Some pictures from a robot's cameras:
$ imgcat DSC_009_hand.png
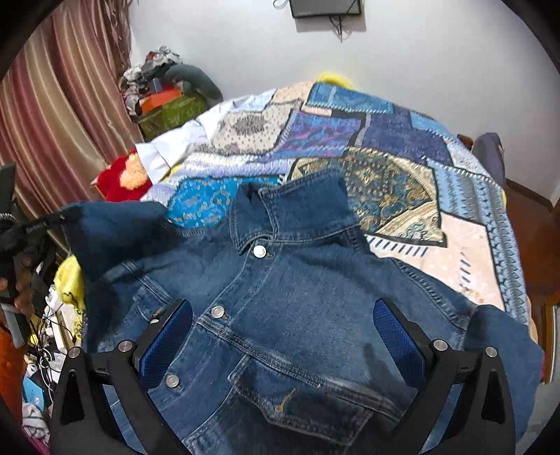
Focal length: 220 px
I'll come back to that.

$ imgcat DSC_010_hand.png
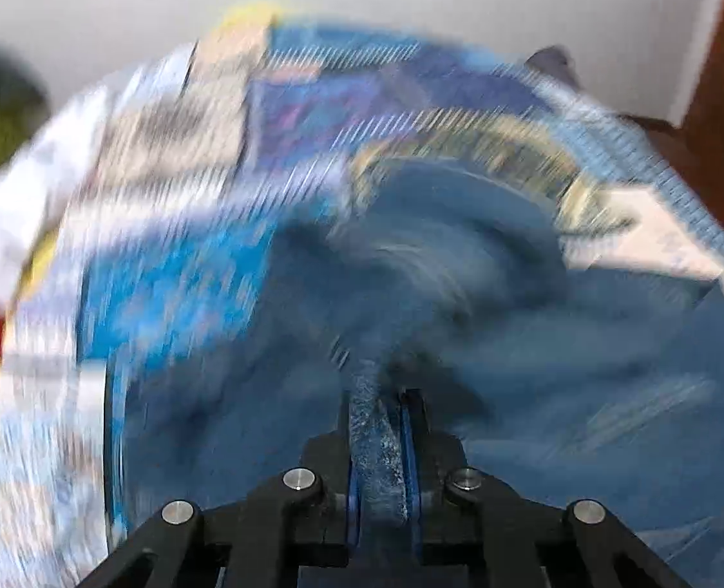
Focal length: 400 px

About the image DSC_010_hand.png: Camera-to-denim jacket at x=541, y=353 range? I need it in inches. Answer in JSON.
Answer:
{"answer_in": 9.1}
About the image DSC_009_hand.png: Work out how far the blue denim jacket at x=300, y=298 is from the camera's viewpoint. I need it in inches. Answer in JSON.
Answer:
{"answer_in": 8.8}
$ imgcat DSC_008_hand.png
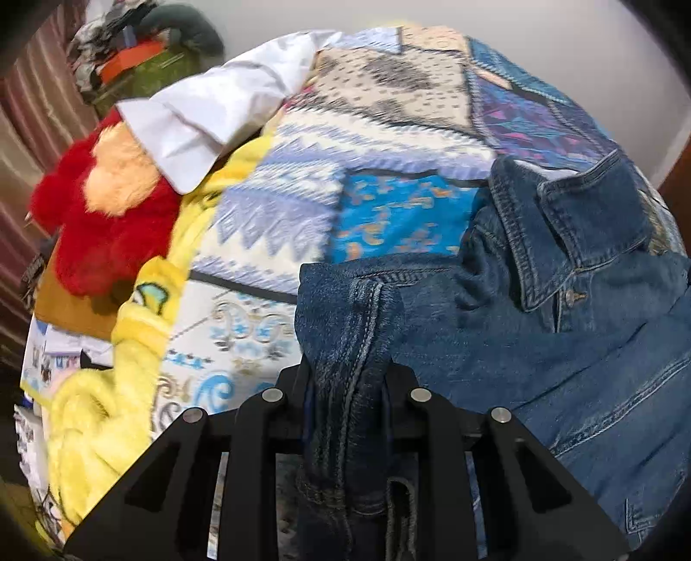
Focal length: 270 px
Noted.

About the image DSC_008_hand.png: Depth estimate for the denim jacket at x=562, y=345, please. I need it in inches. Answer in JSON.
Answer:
{"answer_in": 4.9}
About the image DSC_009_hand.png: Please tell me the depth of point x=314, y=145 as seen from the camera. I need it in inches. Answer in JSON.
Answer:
{"answer_in": 15.4}
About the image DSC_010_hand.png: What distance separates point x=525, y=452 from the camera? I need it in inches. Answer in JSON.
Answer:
{"answer_in": 7.4}
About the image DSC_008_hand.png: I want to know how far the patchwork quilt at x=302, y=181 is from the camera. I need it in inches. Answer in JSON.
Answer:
{"answer_in": 7.1}
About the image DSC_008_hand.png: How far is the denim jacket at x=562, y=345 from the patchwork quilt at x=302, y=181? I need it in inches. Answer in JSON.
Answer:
{"answer_in": 8.3}
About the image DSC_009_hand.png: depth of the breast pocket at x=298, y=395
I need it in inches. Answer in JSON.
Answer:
{"answer_in": 5.7}
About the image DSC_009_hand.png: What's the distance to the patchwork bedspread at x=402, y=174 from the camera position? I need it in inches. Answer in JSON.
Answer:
{"answer_in": 11.3}
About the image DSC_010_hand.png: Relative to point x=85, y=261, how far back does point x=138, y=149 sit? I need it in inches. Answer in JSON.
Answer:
{"answer_in": 4.6}
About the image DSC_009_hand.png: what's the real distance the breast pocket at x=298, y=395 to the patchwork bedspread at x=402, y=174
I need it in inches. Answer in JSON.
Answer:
{"answer_in": 12.6}
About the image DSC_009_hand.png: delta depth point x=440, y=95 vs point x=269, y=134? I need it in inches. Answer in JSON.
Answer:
{"answer_in": 11.7}
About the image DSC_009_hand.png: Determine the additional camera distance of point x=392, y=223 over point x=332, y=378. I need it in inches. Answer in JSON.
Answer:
{"answer_in": 3.9}
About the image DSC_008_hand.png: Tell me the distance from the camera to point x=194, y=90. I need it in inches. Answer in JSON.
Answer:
{"answer_in": 10.2}
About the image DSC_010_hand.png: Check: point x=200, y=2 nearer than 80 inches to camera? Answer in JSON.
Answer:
{"answer": true}
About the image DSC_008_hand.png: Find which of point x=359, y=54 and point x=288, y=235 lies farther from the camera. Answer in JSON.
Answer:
{"answer": "point x=359, y=54"}
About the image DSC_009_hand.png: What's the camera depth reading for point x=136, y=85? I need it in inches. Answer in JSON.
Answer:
{"answer_in": 46.5}
